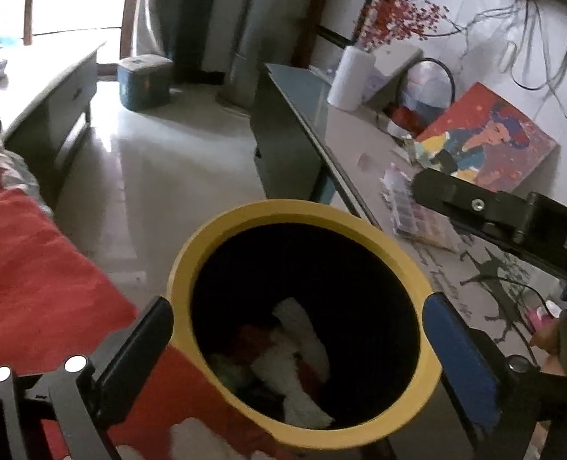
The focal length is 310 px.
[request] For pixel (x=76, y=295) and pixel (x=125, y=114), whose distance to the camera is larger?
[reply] pixel (x=125, y=114)
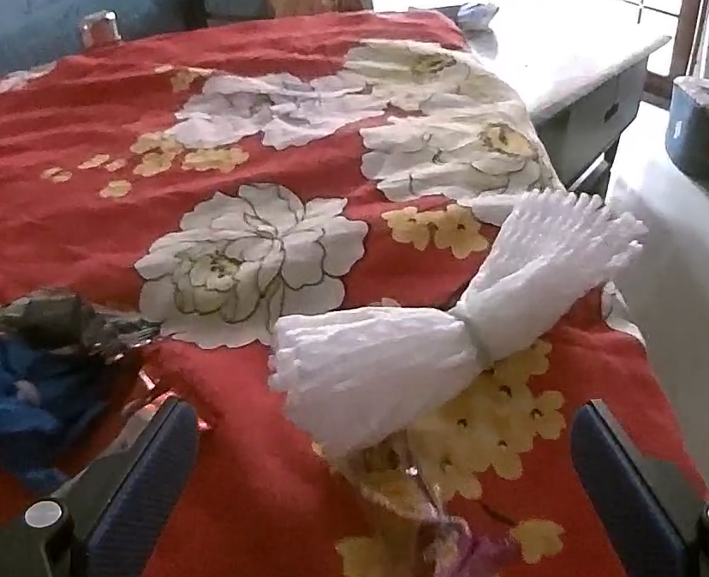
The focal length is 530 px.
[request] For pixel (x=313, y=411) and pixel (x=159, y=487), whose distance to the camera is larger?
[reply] pixel (x=313, y=411)
